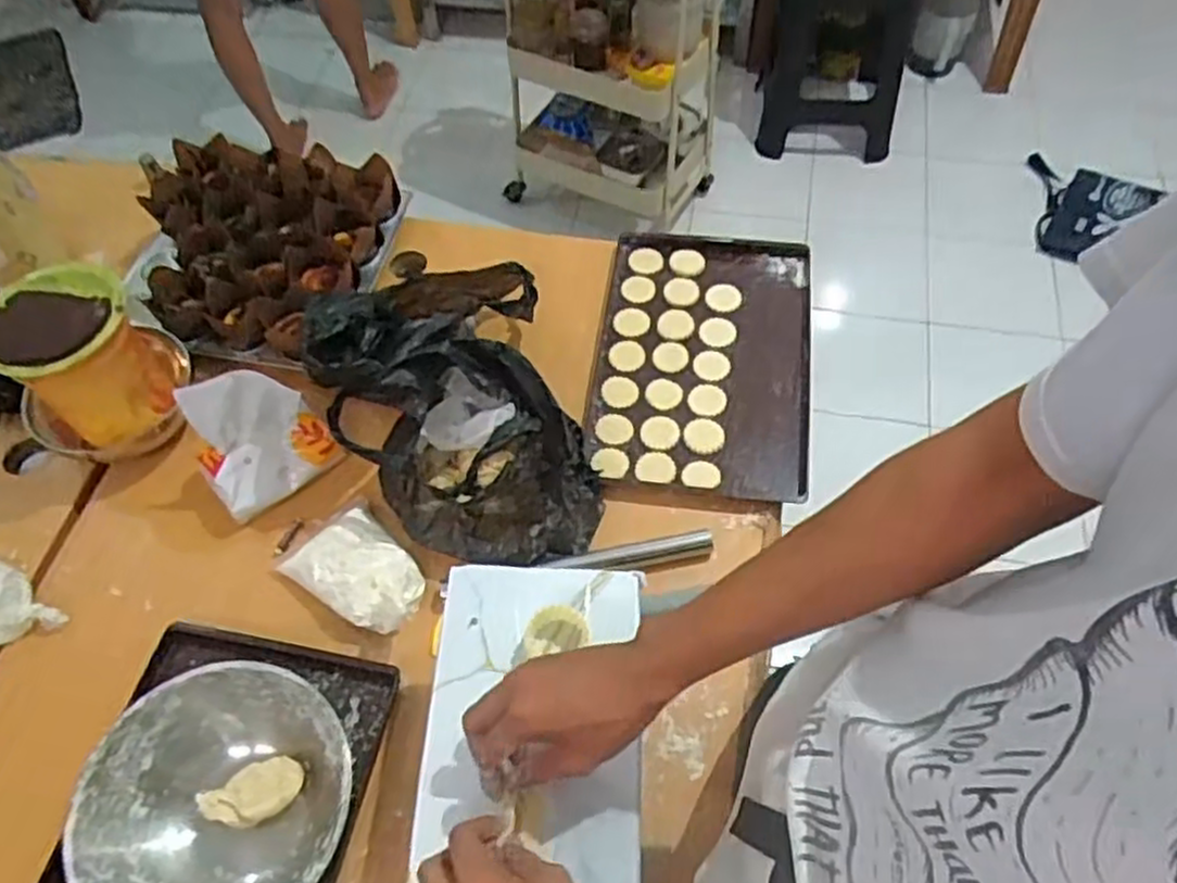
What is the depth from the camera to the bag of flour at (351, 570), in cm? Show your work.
Opposite edges: (309, 536), (399, 630)
Actual size across the view ~ 13.0 cm
Size in the image = sqrt((399 - 309)**2 + (630 - 536)**2) = 130 px
Focal length ~ 810 px
Depth = focal length * actual size / size in the image = 810 * 13.0 / 130 = 81.0 cm
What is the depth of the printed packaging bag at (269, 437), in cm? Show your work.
Opposite edges: (220, 374), (290, 496)
Actual size across the view ~ 14.5 cm
Size in the image = sqrt((290 - 220)**2 + (496 - 374)**2) = 141 px
Depth = focal length * actual size / size in the image = 810 * 14.5 / 141 = 83.3 cm
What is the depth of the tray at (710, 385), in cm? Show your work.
Opposite edges: (702, 237), (702, 494)
Actual size across the view ~ 30.0 cm
Size in the image = 494 - 237 = 257 px
Depth = focal length * actual size / size in the image = 810 * 30.0 / 257 = 94.6 cm
